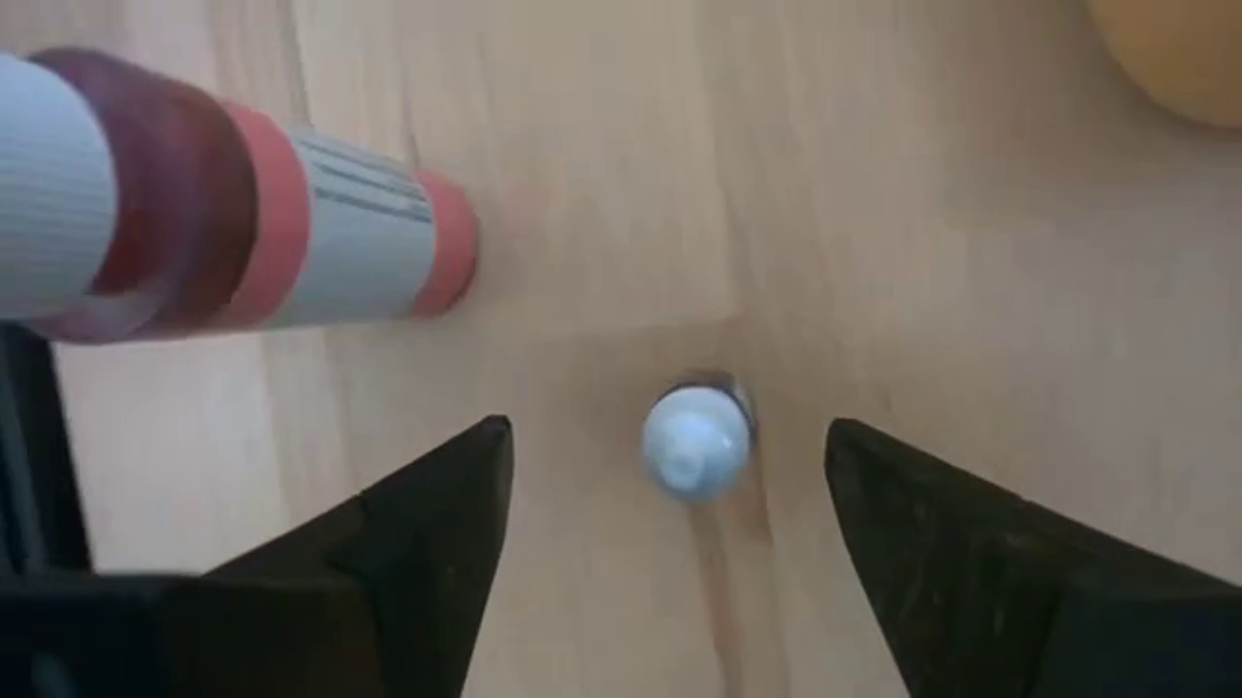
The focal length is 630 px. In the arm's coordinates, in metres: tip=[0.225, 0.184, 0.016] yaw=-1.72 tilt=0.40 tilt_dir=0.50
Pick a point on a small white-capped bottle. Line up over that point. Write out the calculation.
Small white-capped bottle: at (693, 437)
Spot straight below the gripper: (679, 453)
Offset right in the picture ≈ 0.004 m
Offset up in the picture ≈ 0.006 m
Picture right, in the arm's axes = (cos(yaw), sin(yaw)) = (cos(-1.72), sin(-1.72)) = (-0.149, -0.989)
Picture up, in the arm's axes = (-sin(yaw), cos(yaw)) = (0.989, -0.149)
Move = offset right · picture right + offset up · picture up = 0.004 · (-0.149, -0.989) + 0.006 · (0.989, -0.149) = (0.005, -0.005) m
New position = tip + move = (0.225, 0.184) + (0.005, -0.005) = (0.230, 0.179) m
Length of the move = √(0.005² + (-0.005)²) = 0.007 m
Lined up before moving (within 0.02 m)? 0.007 < 0.02, so yes
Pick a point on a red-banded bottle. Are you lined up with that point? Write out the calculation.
Red-banded bottle: at (253, 220)
Spot straight below the gripper: (679, 453)
Offset right in the picture ≈ -0.052 m
Offset up in the picture ≈ 0.037 m
Picture right, in the arm's axes = (cos(yaw), sin(yaw)) = (cos(-1.72), sin(-1.72)) = (-0.149, -0.989)
Picture up, in the arm's axes = (-sin(yaw), cos(yaw)) = (0.989, -0.149)
Move = offset right · picture right + offset up · picture up = -0.052 · (-0.149, -0.989) + 0.037 · (0.989, -0.149) = (0.044, 0.046) m
New position = tip + move = (0.225, 0.184) + (0.044, 0.046) = (0.269, 0.230) m
Length of the move = √(0.044² + 0.046²) = 0.064 m
Lined up (within 0.02 m)? 0.064 ≥ 0.02, so no
